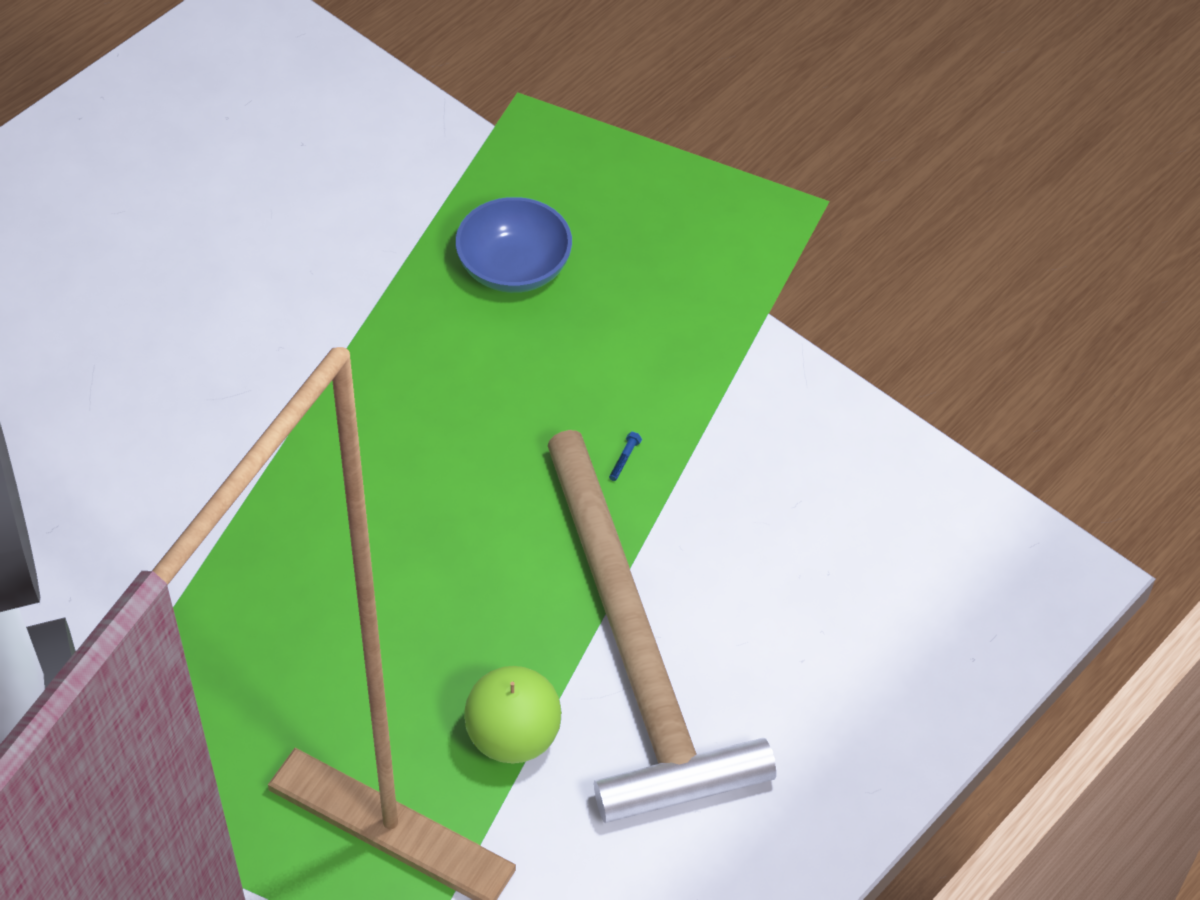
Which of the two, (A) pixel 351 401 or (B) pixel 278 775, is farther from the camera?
(B) pixel 278 775

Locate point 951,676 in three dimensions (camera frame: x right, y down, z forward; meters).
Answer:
(0.226, 0.146, 1.556)

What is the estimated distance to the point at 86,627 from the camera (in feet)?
5.135

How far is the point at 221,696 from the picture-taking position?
5.042 feet

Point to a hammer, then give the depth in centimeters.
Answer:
(645, 667), 152.6 centimeters

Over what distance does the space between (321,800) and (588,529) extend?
0.254 m

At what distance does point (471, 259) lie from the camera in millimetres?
1740

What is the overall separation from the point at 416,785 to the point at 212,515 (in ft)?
1.630

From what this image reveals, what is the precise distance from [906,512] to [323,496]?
393 mm

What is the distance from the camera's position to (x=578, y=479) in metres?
1.610

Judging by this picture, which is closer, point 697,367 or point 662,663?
point 662,663

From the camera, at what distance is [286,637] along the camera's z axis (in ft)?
5.129

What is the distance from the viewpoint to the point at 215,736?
152.0 cm

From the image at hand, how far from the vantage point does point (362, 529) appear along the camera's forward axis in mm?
1208

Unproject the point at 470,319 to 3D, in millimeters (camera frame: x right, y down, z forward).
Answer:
(-92, -93, 1721)

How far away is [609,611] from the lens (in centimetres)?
155.7

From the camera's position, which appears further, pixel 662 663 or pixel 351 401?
pixel 662 663
